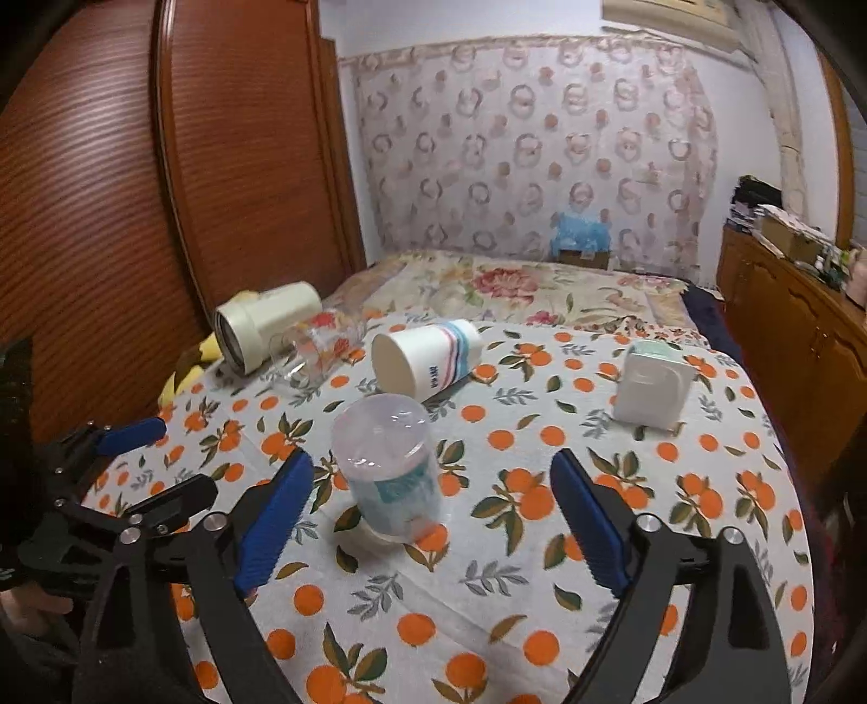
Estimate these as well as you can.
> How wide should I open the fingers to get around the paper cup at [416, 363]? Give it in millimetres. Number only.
58
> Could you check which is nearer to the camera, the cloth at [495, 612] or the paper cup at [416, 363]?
cloth
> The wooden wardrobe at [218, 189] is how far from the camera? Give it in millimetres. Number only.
732
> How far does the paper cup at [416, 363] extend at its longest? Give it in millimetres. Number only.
99
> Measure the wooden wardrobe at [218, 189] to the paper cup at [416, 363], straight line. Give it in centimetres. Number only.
93.3
